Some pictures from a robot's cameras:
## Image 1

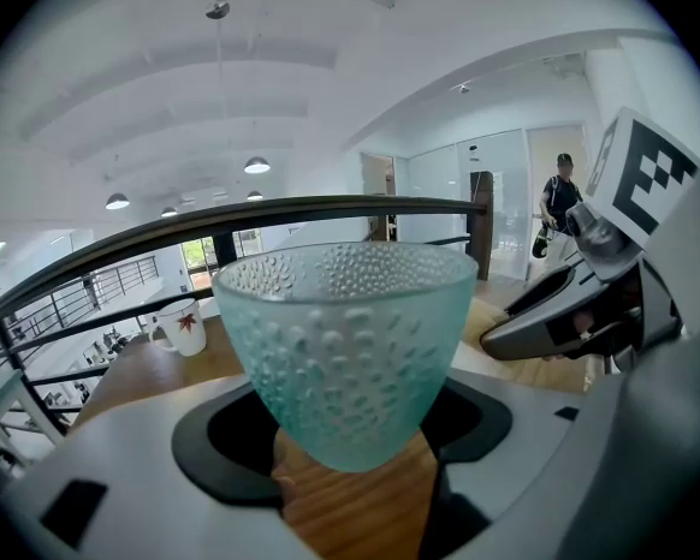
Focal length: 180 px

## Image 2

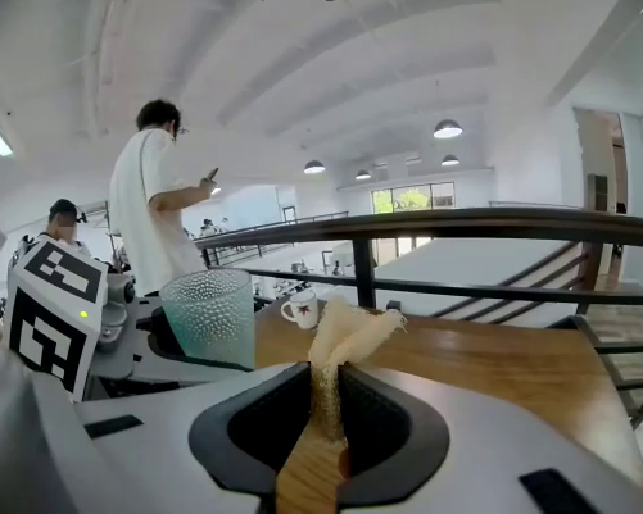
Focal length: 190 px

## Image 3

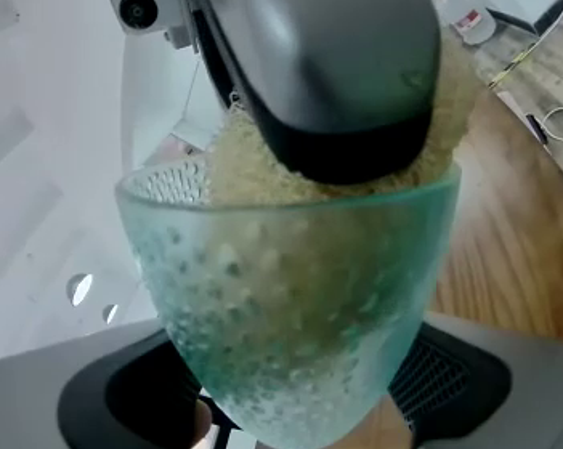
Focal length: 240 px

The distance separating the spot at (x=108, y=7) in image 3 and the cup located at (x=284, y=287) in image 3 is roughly 2.2 meters.
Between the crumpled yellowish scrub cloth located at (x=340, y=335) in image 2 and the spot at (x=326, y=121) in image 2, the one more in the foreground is the crumpled yellowish scrub cloth located at (x=340, y=335) in image 2.
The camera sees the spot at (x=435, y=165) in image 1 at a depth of 3.2 meters.
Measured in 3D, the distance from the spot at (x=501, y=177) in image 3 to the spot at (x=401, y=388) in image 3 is 0.3 meters.
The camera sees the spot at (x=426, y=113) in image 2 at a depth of 3.3 meters.
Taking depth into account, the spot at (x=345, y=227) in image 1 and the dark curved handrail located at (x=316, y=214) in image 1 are 1.9 meters apart.
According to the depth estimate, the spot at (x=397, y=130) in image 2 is 4.0 meters from the camera.
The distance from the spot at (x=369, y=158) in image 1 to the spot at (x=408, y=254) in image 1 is 4.0 meters.
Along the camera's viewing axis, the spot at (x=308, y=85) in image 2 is 2.8 meters out.
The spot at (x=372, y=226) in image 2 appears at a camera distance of 0.6 meters.
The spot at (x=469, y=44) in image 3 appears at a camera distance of 1.2 meters.
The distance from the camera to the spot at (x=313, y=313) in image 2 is 0.5 meters.
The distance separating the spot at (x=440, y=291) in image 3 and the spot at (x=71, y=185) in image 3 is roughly 4.1 meters.
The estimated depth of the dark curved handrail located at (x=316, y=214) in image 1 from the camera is 0.6 meters.
